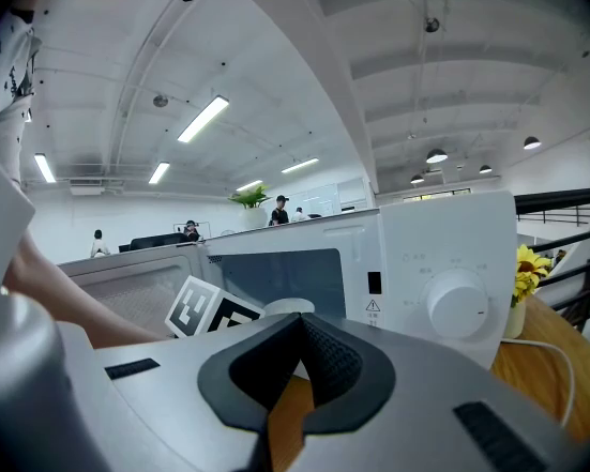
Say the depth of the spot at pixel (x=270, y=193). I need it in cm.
537.2 centimetres
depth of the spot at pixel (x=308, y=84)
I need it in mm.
2082 millimetres
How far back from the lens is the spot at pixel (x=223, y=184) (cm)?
486.5 centimetres
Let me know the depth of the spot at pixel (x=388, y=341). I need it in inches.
2.5 inches
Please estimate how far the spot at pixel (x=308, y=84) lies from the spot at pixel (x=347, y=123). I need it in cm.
130.8 centimetres
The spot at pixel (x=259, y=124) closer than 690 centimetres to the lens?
Yep
